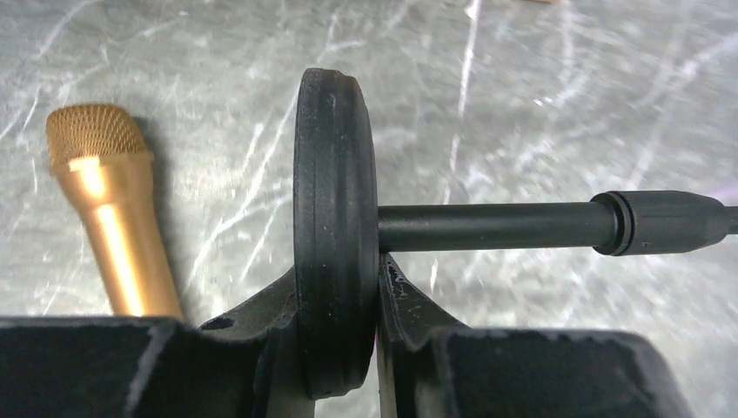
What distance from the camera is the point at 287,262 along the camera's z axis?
0.264m

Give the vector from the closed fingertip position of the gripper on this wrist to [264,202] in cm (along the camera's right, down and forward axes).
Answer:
(-6.5, -2.4, 10.9)

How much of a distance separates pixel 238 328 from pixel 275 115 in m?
0.210

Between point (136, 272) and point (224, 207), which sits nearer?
point (136, 272)

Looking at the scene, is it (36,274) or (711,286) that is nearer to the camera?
(36,274)

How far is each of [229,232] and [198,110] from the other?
8.3 cm

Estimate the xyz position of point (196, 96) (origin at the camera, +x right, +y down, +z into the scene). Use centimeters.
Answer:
(-11.2, -7.5, 24.4)

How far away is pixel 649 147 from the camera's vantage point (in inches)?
13.61

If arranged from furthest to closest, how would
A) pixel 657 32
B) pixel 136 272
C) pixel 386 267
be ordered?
pixel 657 32, pixel 136 272, pixel 386 267

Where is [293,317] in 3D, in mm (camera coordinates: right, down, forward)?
(-16, 23, 82)

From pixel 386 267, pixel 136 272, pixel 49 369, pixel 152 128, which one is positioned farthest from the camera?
pixel 152 128

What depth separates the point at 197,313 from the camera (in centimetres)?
24.9

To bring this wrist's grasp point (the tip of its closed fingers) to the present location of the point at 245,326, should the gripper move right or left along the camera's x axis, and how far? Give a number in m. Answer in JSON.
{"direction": "left", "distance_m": 0.018}

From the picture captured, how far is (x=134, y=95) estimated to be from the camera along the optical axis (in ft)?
0.771

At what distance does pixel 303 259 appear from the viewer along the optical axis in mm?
85

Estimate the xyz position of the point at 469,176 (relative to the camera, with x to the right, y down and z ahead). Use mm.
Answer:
(81, -28, 298)

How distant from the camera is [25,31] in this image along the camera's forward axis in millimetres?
219

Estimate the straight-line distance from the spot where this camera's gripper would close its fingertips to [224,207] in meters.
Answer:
0.138

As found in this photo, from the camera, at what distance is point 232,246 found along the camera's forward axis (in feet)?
0.833

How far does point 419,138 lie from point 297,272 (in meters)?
0.219

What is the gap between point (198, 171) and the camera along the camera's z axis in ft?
0.809

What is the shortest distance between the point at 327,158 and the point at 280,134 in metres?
0.184

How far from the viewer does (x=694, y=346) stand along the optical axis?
14.53 inches

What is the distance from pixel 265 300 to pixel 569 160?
313mm

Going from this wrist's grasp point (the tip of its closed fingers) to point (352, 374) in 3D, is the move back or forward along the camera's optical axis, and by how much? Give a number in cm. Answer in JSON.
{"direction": "back", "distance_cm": 5.6}

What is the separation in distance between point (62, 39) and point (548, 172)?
35.8cm
